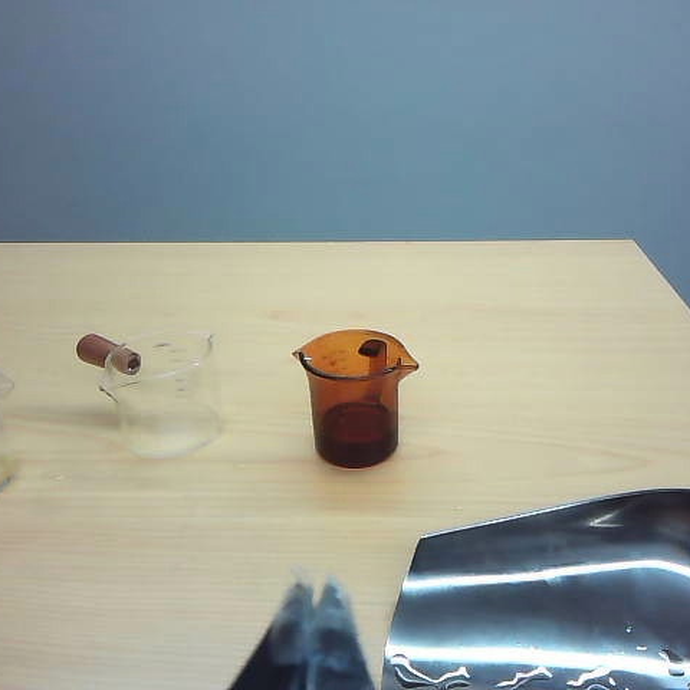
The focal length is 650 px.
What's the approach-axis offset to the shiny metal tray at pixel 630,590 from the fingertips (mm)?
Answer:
Roughly 109 mm.
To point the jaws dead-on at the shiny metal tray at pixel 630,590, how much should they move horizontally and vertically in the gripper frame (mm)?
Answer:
105 mm to the right; 136 mm down.
